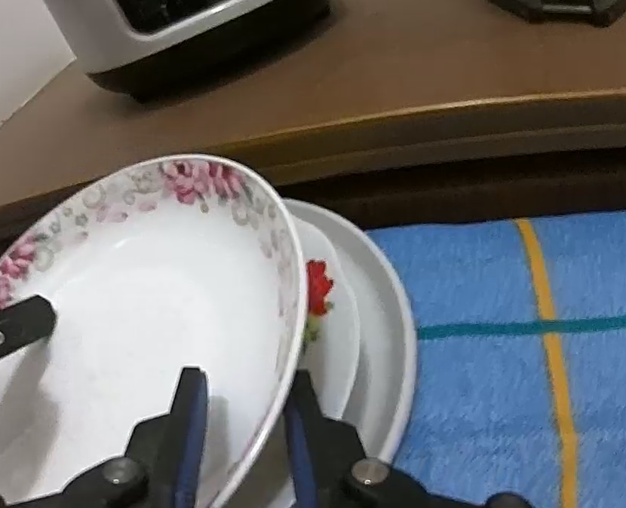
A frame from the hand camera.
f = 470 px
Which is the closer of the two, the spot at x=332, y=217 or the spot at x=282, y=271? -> spot at x=282, y=271
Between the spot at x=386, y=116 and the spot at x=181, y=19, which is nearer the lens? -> spot at x=386, y=116
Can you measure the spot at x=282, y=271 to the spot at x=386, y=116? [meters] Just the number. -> 0.097
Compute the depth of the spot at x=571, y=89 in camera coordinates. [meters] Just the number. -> 0.170
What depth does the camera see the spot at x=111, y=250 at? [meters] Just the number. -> 0.190
